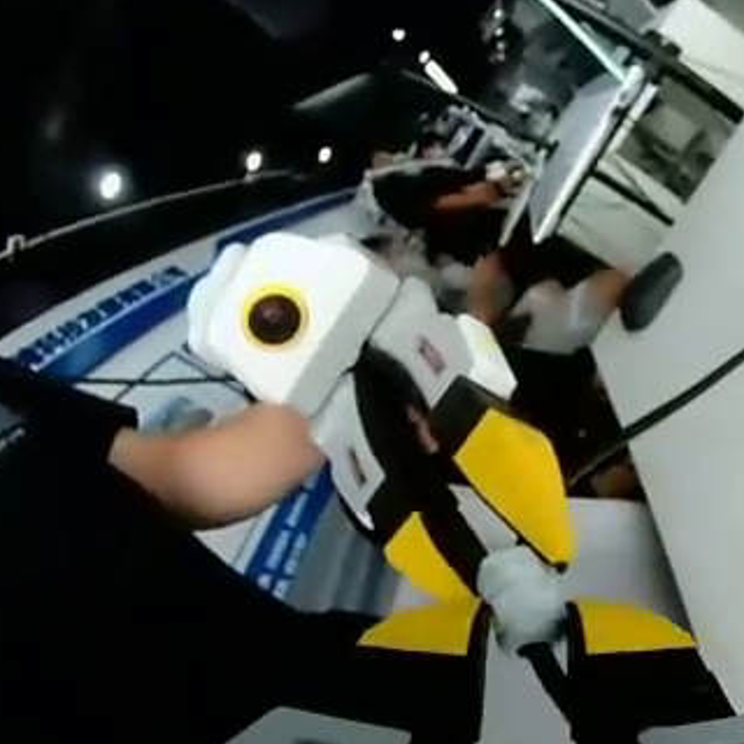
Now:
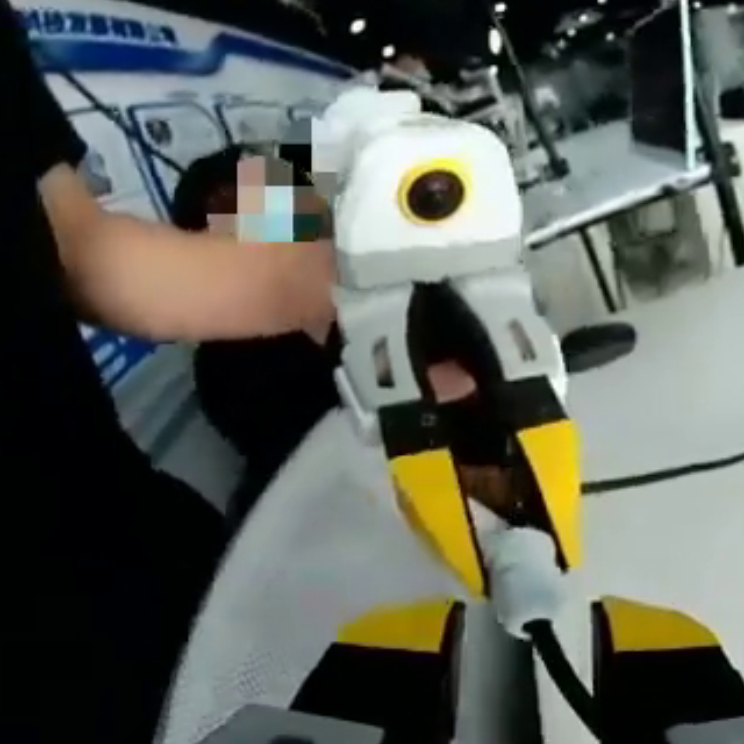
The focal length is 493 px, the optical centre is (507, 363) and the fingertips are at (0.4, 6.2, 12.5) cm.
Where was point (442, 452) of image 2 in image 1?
[413, 517]
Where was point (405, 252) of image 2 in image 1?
[308, 367]
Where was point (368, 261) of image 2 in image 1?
[296, 391]
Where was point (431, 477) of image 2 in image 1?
[413, 545]
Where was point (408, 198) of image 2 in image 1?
[257, 338]
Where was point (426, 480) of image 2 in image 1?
[410, 549]
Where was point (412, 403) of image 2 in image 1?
[382, 486]
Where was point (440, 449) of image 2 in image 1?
[411, 516]
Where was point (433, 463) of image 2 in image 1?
[411, 532]
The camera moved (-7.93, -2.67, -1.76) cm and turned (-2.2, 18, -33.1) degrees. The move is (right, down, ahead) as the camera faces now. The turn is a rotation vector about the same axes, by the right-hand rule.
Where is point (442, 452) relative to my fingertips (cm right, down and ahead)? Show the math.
Match in image 1: (413, 517)
Lens distortion: small
Corrected for the turn = (413, 517) rotated by (2.2, -18, 33.1) degrees = (169, 384)
Disparity in x = 169 − 442 = -273 px
Pixels from centre = 169 − 507 = -338 px
Depth = (focal length × move right − pixels from centre × move ahead) ÷ disparity = (493 × (-7.93) − (-338) × (-1.76)) ÷ (-273) = (-3909.49 − 594.88) ÷ (-273) = -4504.37 ÷ (-273) = 16.5 cm
Right of the camera = (x − centre x) × depth ÷ focal length = (442 − 507) × 16.5 ÷ 493 = -2.2 cm
Down from the camera = (y − centre y) × depth ÷ focal length = (452 − 363) × 16.5 ÷ 493 = 3.0 cm
Offset = (right, down, depth) − fingertips = (-2.2, 3.0, 16.5) − (0.4, 6.2, 12.5) = (-2.6, -3.2, 4.0) cm
Would closing now pinch that exact spot? no
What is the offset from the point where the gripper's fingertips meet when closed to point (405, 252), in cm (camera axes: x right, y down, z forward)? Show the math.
Match in image 1: (308, 367)
Lens distortion: small
Corrected for the turn = (308, 367) rotated by (2.2, -18, 33.1) degrees = (147, 166)
Disparity in x = 147 − 405 = -258 px
Pixels from centre = 147 − 507 = -360 px
Depth = (focal length × move right − pixels from centre × move ahead) ÷ disparity = (493 × (-7.93) − (-360) × (-1.76)) ÷ (-258) = (-3909.49 − 633.6) ÷ (-258) = -4543.09 ÷ (-258) = 17.6 cm
Right of the camera ≈ -3.8 cm
Down from the camera ≈ -4.1 cm
Offset = (right, down, depth) − fingertips = (-3.8, -4.1, 17.6) − (0.4, 6.2, 12.5) = (-4.2, -10.3, 5.1) cm
Would closing now pinch that exact spot? no
